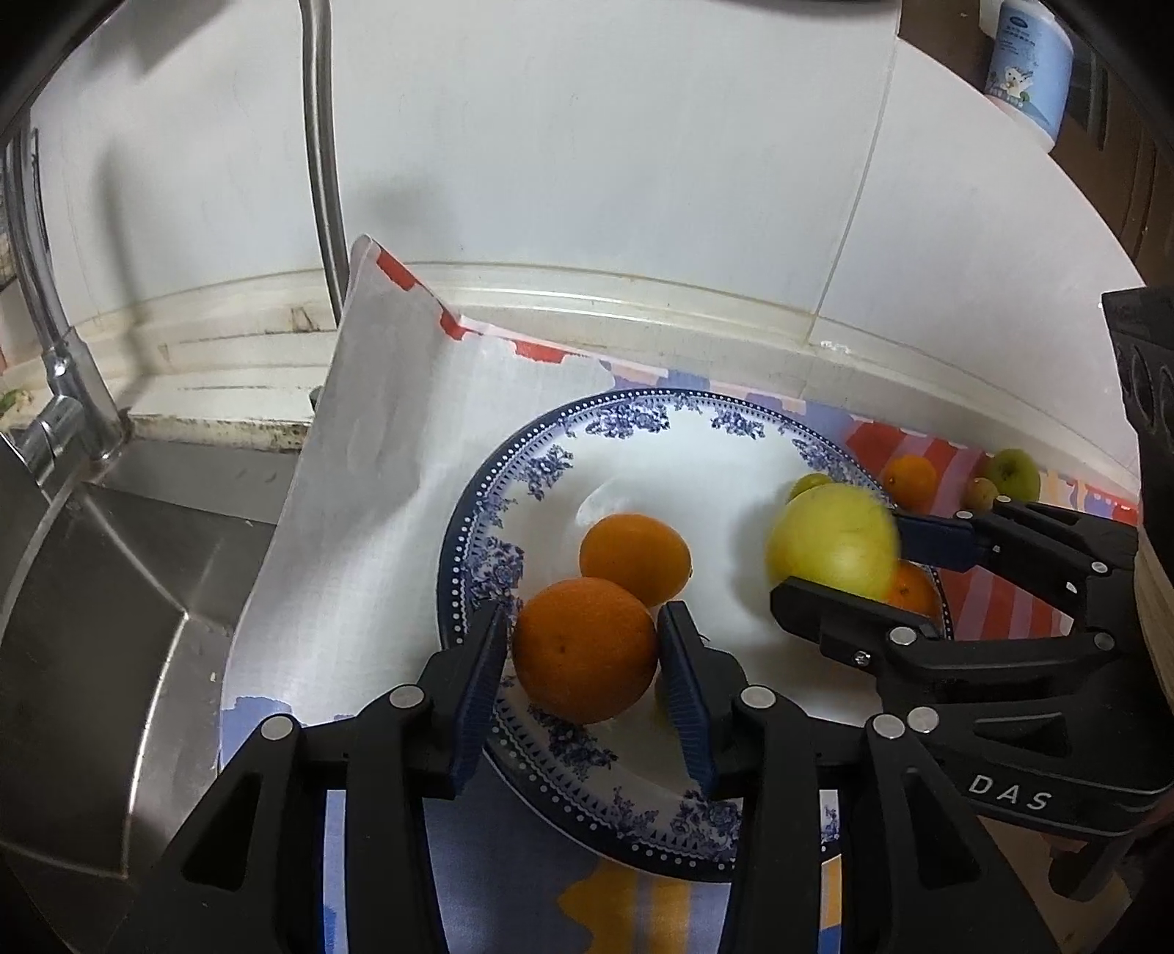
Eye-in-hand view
How wide do my fingers need to spread to hold the large orange near [585, 637]?
=> 3.6 centimetres
Order the blue-patterned white plate near [711, 465] and the large orange near [585, 637] by distance to the camera: which is closest?
=> the large orange
